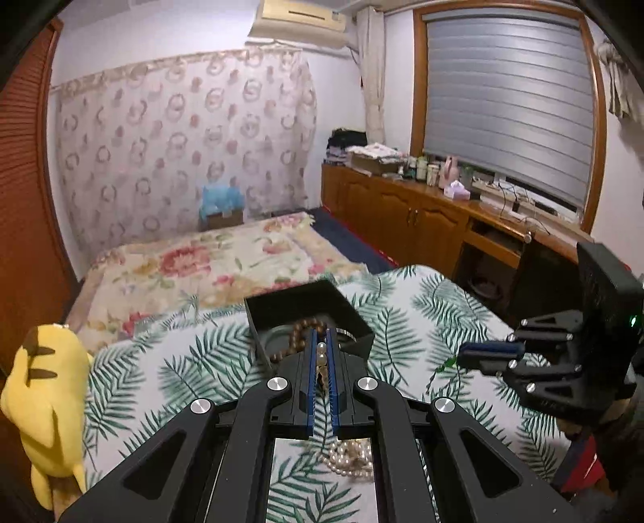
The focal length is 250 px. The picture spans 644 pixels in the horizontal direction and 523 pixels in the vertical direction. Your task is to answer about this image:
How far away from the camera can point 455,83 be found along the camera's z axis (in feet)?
4.08

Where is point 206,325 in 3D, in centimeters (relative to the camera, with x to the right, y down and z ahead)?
(-17.5, 7.8, 34.4)

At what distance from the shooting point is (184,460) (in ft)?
0.14

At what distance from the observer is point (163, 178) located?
155.2cm

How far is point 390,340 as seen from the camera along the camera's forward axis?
34.2 cm

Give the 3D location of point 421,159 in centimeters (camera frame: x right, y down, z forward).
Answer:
(78.6, -90.1, 169.9)

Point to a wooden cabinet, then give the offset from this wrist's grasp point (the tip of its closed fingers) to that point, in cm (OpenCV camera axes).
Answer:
(403, 213), offset (54.6, -43.8, 143.9)

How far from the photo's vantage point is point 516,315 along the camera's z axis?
0.74 m

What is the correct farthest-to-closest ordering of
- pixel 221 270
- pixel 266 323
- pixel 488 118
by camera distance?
pixel 488 118 > pixel 221 270 > pixel 266 323

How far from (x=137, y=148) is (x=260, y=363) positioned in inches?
77.78

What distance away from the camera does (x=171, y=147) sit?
4.825 feet

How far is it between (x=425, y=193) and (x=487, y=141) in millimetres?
670

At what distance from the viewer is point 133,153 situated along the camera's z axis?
1307 millimetres

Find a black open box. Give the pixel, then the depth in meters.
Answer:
(278, 312), 0.350 meters

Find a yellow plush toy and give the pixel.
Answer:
(48, 402)

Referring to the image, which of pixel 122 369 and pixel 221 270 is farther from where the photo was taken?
pixel 221 270

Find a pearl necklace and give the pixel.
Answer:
(321, 358)

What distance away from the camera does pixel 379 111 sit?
180.8 centimetres

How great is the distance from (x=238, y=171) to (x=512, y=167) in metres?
2.09

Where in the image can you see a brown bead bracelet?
[300,334]

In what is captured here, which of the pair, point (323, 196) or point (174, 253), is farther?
point (323, 196)

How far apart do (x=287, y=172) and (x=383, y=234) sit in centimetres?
101.4
